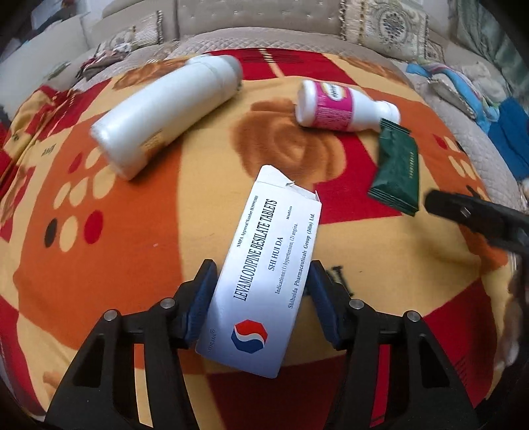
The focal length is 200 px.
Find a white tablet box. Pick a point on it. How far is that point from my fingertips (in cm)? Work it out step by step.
Where the fingertips would meet: at (261, 269), depth ≈ 13.1 cm
White tablet box: at (264, 264), depth ≈ 10.6 cm
Forward = object depth - fingertip depth = 10.6 - 13.1 = -2.5 cm
Right of the fingertips ≈ 0.2 cm
Down from the fingertips ≈ -0.9 cm
Straight-line distance = √(forward² + right² + down²) = √((-2.5)² + 0.2² + (-0.9)²) = 2.7 cm
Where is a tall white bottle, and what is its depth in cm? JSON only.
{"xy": [165, 113], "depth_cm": 13.9}
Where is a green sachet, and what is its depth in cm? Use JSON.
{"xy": [396, 168], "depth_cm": 14.5}
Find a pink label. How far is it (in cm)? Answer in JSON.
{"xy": [340, 106], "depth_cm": 15.4}
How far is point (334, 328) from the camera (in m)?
0.068
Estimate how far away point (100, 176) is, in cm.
16.3
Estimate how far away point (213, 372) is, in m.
0.093
